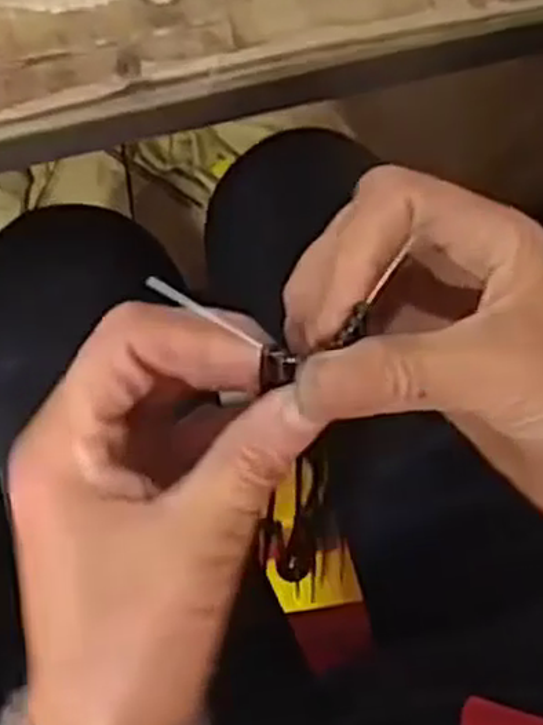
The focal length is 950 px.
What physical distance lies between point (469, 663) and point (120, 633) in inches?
11.43

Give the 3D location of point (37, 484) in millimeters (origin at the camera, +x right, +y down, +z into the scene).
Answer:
(-62, 33, 262)

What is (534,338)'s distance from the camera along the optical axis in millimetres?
251

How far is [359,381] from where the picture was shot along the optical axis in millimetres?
239

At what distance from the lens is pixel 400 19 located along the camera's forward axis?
0.368 metres

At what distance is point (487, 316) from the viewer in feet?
0.839

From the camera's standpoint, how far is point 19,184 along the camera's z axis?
1088 mm

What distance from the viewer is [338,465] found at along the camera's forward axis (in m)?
0.512

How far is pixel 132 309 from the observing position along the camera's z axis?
0.258m

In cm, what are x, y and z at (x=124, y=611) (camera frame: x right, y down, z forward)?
(-3.7, 6.4, 25.2)

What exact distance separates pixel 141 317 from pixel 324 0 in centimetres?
18.1

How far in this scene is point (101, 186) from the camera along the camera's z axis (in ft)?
3.479

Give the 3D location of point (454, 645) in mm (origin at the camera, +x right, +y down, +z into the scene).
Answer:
(97, 149, 496)

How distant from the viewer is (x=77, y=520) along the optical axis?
0.258 m
